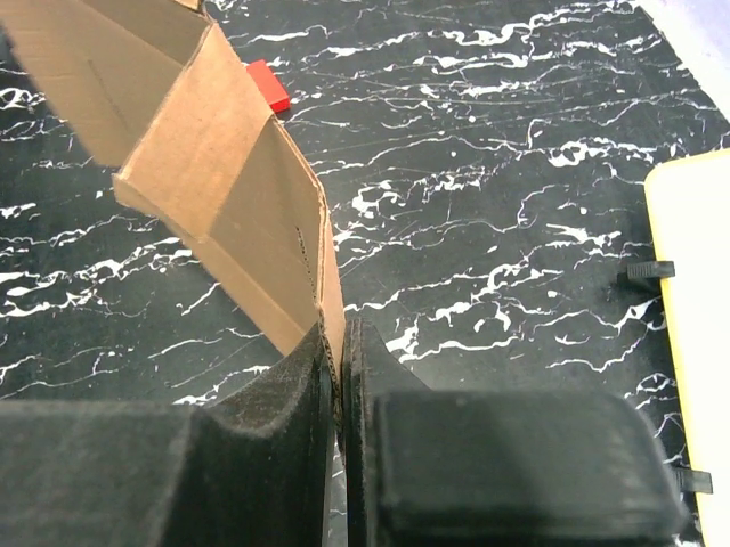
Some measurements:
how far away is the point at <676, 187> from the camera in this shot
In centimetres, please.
Approx. 36.0 centimetres.
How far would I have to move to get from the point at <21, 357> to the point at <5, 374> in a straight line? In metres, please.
Approx. 0.015 metres.
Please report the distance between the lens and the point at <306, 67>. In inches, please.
Approx. 17.9 inches.
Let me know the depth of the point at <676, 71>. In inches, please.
Approx. 18.7 inches.
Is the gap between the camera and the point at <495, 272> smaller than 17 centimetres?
No.
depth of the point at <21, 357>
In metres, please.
Approx. 0.325 metres.
